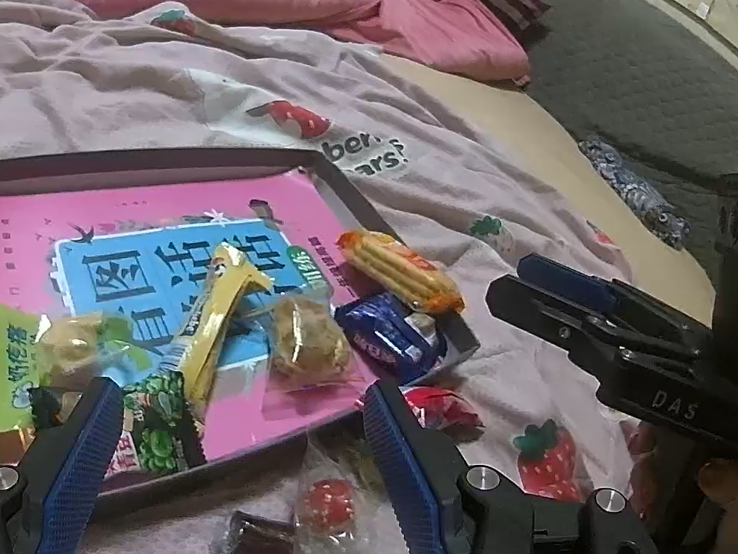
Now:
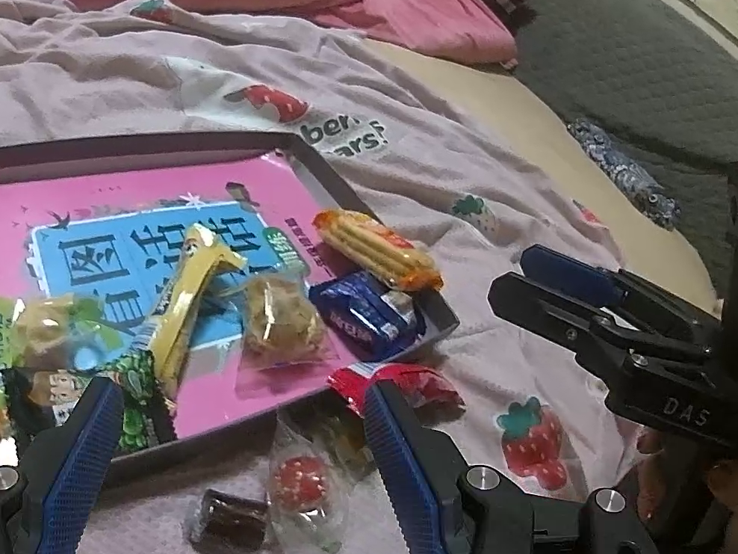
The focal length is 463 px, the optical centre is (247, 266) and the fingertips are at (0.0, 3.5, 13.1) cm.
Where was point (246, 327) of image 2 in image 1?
[273, 348]
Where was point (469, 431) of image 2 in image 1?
[486, 450]
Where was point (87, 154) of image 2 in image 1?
[110, 167]
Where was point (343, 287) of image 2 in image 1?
[367, 309]
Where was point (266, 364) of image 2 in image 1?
[293, 386]
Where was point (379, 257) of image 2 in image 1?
[402, 279]
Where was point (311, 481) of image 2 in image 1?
[340, 504]
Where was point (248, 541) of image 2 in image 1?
out of view
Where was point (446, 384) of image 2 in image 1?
[467, 407]
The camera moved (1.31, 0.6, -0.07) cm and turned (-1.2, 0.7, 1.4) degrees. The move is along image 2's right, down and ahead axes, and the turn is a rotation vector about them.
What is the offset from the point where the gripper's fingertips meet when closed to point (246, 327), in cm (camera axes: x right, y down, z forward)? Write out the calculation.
Match in image 1: (273, 348)
Lens distortion: small
Corrected for the turn = (273, 348) rotated by (1.2, -0.7, -1.4) degrees = (269, 337)
Parallax in x = 269 - 246 = 23 px
Pixels from centre = 269 - 247 = 22 px
Depth = (focal length * move right - pixels from centre * move ahead) / parallax = (463 * 1.31 - 22 * (-0.07)) / 23 = (606.53 - (-1.54)) / 23 = 608.07 / 23 = 26.4 cm
Right of the camera = (x - centre x) * depth / focal length = (246 - 247) * 26.4 / 463 = -0.1 cm
Down from the camera = (y - centre y) * depth / focal length = (327 - 266) * 26.4 / 463 = 3.5 cm
From the fingertips = (right, down, depth) - fingertips = (-0.1, 3.5, 26.4) - (0.0, 3.5, 13.1) = (-0.1, 0.0, 13.3) cm
Would closing now pinch that exact spot? no
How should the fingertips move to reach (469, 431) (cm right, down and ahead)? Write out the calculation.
Match in image 1: (486, 450)
Lens distortion: too large to triangulate
Depth by eye: about 26.2 cm
Right of the camera: about 14.4 cm
Down from the camera: about 10.7 cm
From the fingertips = (right, down, depth) - fingertips = (14.4, 10.7, 26.2) - (0.0, 3.5, 13.1) = (14.4, 7.2, 13.1) cm
Would closing now pinch that exact spot? no
